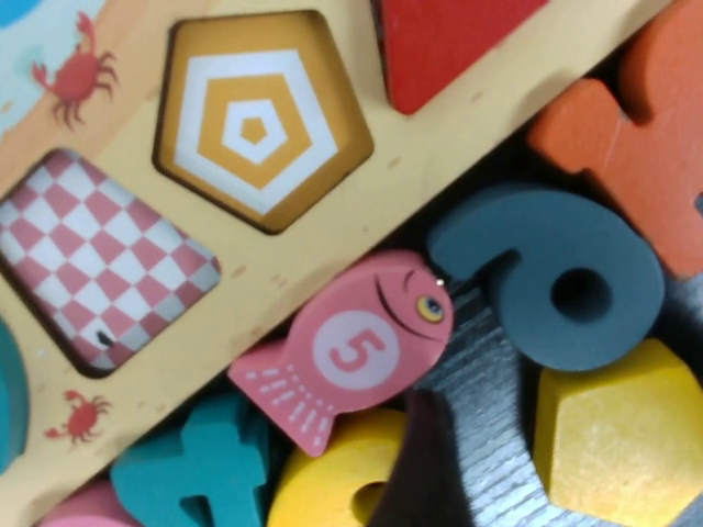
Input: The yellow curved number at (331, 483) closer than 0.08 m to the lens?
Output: no
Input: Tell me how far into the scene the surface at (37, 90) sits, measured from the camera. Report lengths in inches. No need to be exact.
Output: Maybe 4 in.
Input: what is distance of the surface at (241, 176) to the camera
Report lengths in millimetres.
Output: 114 mm or so.
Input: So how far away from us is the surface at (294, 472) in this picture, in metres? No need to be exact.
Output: Approximately 0.12 m.
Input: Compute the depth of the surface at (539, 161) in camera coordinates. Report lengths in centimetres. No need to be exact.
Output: Roughly 11 cm.
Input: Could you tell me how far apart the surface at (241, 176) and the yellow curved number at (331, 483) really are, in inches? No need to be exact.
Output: It comes to 2 in.
